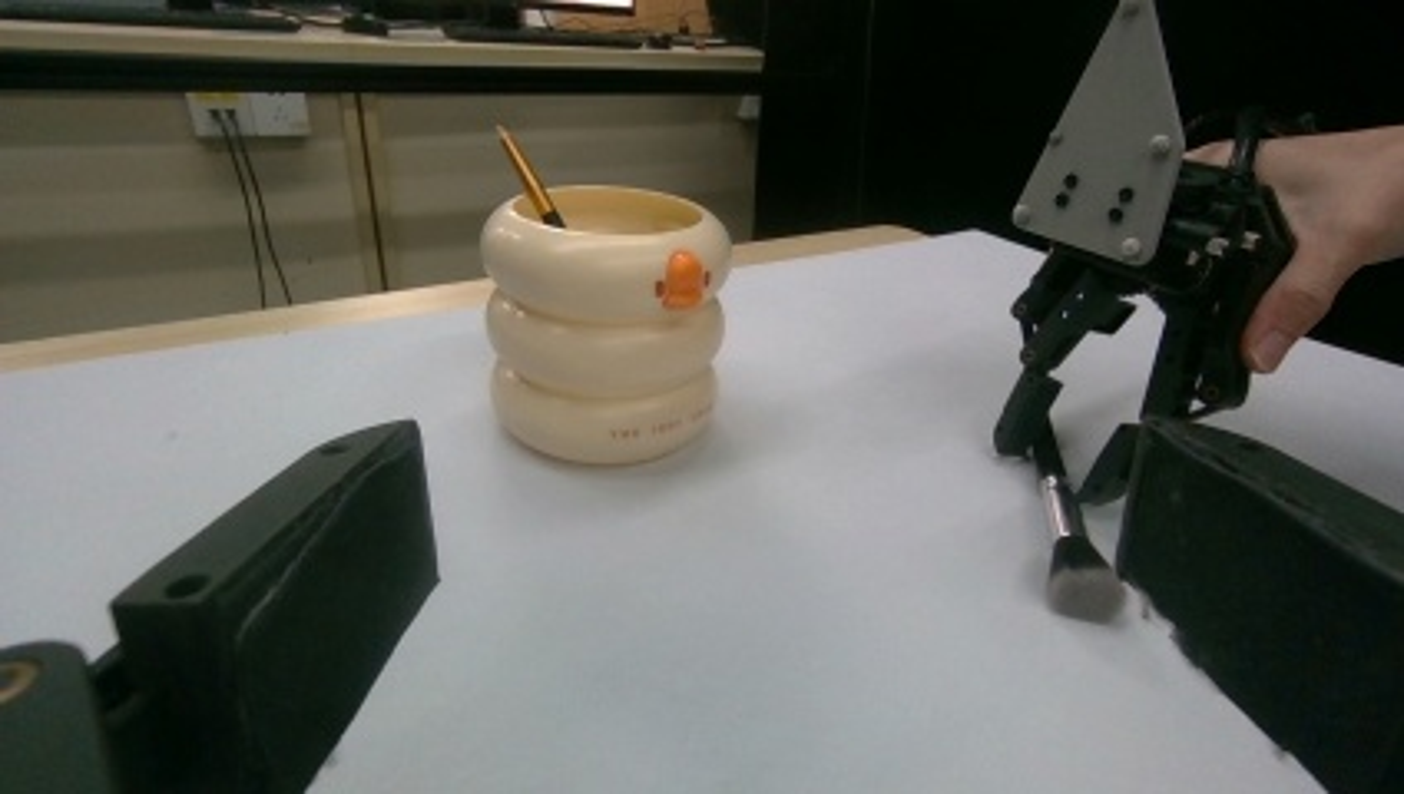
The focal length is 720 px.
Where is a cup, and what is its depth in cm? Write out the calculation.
Position in the image: (607, 322)
Edges: (488, 324), (723, 324)
Span in the image = 723 − 488 = 235 px
Physical span ≈ 9.6 cm
Depth = focal length × physical span / span in the image = 720 × 9.6 / 235 = 29.4 cm
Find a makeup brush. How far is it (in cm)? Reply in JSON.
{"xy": [1084, 583], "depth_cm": 24.2}
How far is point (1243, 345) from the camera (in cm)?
25.7
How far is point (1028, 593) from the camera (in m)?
0.255
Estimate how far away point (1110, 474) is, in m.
0.288
